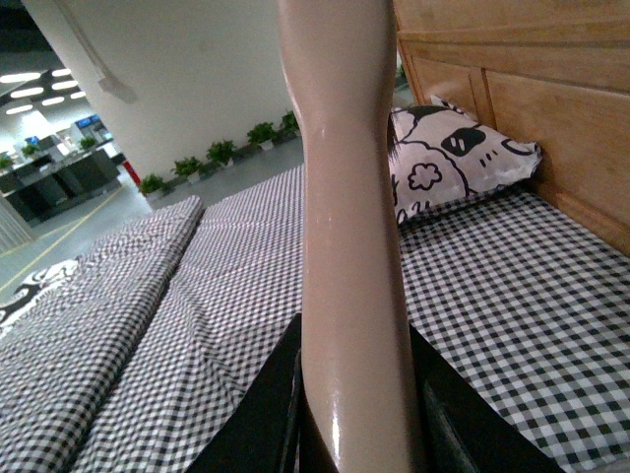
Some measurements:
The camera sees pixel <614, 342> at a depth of 0.469 m.
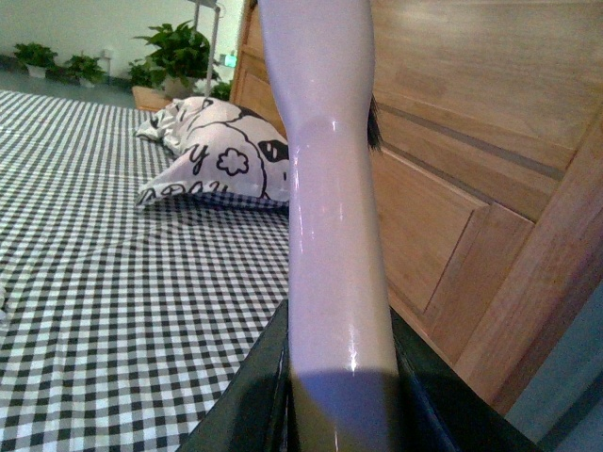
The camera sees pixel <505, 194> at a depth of 0.463 m.
